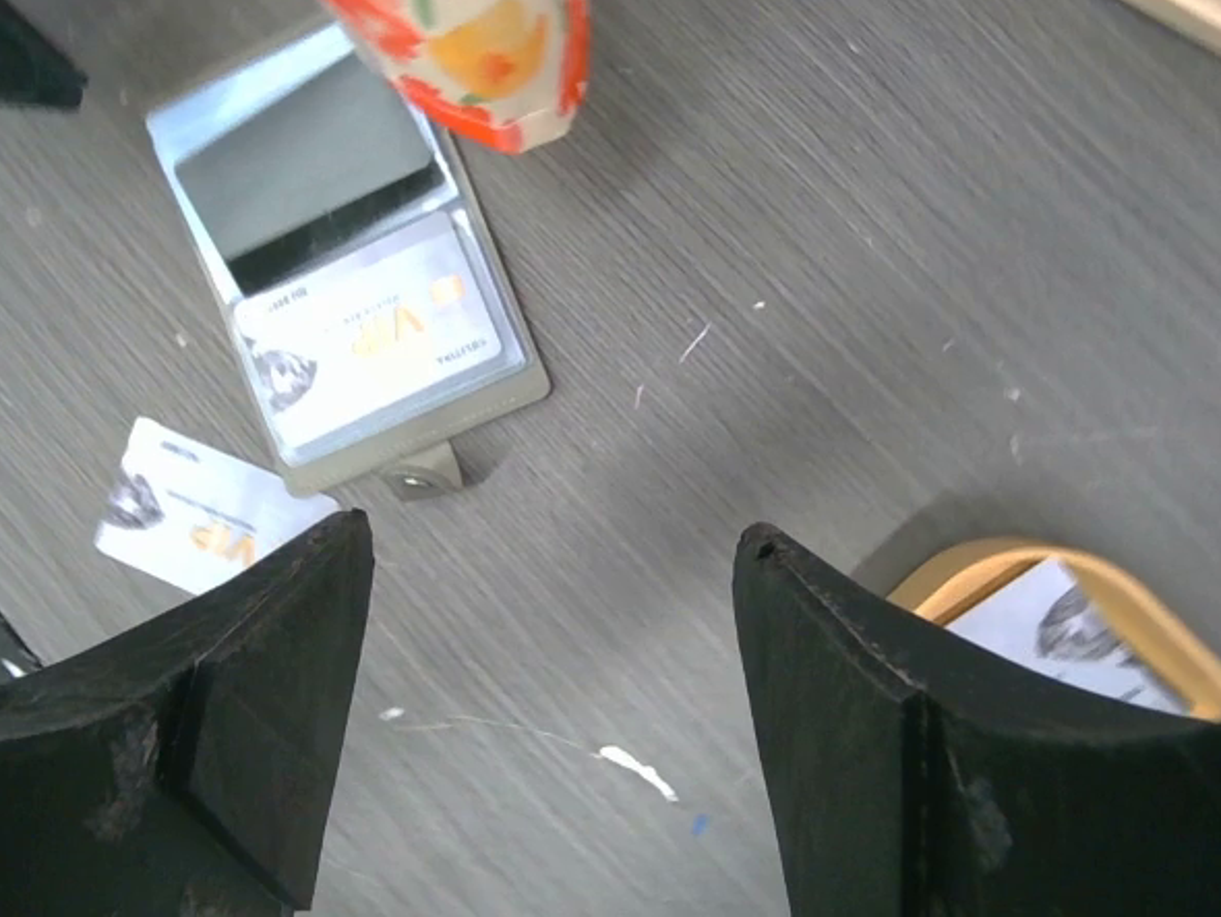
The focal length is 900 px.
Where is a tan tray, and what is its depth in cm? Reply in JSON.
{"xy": [981, 564], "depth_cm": 27.6}
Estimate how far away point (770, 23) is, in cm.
30.0
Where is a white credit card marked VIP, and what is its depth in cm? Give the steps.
Pixel: (379, 326)
Edge pixels: (260, 379), (476, 280)
Span in the image = sqrt((476 - 260)^2 + (379 - 280)^2) = 238 px
Actual span: about 8.6 cm
Distance = focal length * actual span / span in the image = 900 * 8.6 / 238 = 32.5 cm
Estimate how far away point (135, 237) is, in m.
0.336
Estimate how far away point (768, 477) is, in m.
0.303
